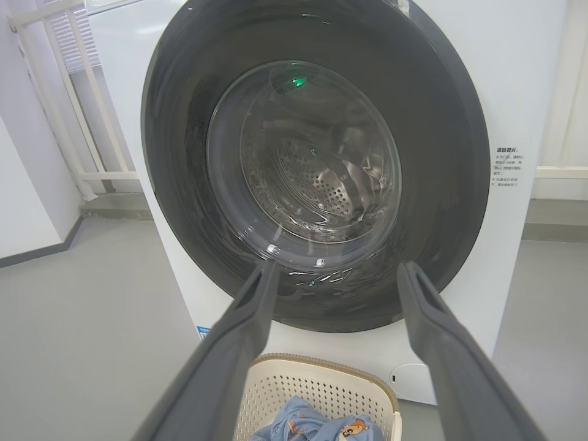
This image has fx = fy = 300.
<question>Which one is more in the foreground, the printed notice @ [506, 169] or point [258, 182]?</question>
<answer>The printed notice @ [506, 169] is closer to the camera.</answer>
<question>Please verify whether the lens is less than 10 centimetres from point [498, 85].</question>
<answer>No</answer>
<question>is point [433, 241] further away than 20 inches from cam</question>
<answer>No</answer>
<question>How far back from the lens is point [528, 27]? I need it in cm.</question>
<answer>Roughly 25.6 centimetres.</answer>
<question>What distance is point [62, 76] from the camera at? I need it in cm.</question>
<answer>Maybe 145.6 centimetres.</answer>
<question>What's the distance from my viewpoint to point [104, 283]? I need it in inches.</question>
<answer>Roughly 43.7 inches from the viewpoint.</answer>
